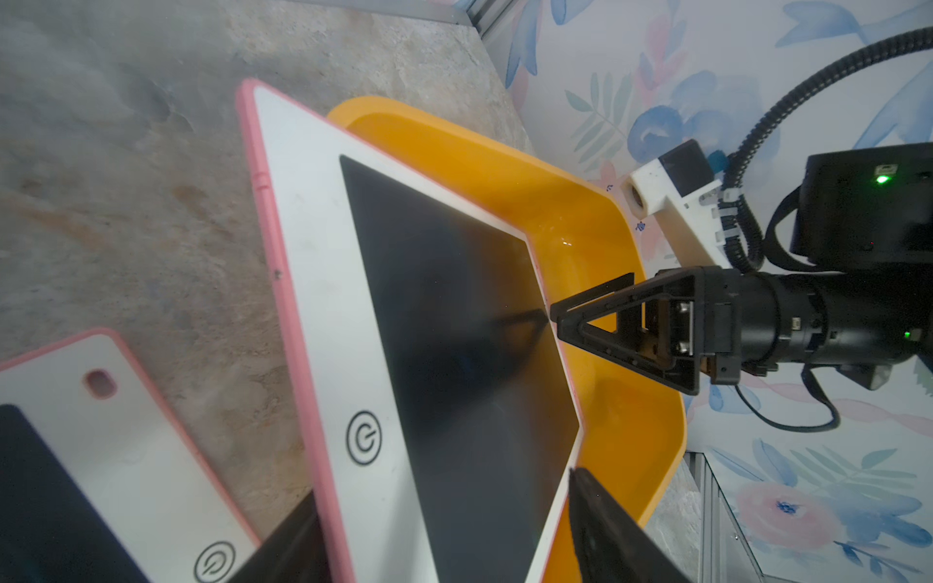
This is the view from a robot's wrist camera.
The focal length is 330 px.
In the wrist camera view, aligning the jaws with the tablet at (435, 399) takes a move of 0.3 inches left and 0.4 inches up.
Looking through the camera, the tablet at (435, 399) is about 4.3 inches away.
